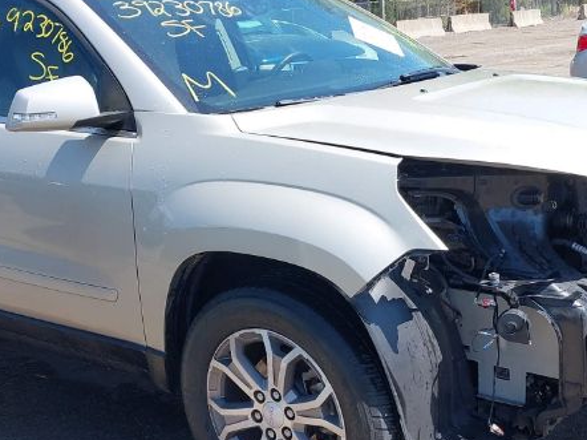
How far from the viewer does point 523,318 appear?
3083 millimetres

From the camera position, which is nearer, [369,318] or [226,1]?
[369,318]

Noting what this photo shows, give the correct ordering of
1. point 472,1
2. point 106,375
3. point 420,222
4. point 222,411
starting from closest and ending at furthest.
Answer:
point 420,222 < point 222,411 < point 106,375 < point 472,1

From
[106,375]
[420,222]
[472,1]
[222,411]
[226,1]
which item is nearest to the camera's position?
[420,222]

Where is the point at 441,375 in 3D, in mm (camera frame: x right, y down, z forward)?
(469, 492, 3190)

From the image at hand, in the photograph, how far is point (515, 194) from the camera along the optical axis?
3270mm

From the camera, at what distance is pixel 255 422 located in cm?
354

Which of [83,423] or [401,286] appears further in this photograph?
[83,423]

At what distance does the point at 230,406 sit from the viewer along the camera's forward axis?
360 centimetres

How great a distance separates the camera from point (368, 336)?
10.5ft

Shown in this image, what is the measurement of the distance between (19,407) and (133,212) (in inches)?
65.7

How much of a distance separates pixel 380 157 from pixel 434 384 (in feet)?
2.40

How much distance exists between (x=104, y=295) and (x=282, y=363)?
86 centimetres

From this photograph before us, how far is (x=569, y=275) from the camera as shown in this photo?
323 cm

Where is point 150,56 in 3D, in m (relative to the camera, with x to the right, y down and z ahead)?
(-0.53, -0.61, 3.82)

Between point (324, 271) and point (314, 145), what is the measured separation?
1.47ft

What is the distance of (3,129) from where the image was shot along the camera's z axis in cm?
415

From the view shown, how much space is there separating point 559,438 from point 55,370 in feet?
8.64

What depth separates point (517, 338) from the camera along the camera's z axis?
10.2 feet

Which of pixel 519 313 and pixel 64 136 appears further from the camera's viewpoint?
pixel 64 136

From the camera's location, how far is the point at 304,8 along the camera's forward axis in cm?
463

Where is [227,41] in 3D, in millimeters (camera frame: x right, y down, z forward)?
(-263, -710, 4093)

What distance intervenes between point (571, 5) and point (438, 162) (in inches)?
2071
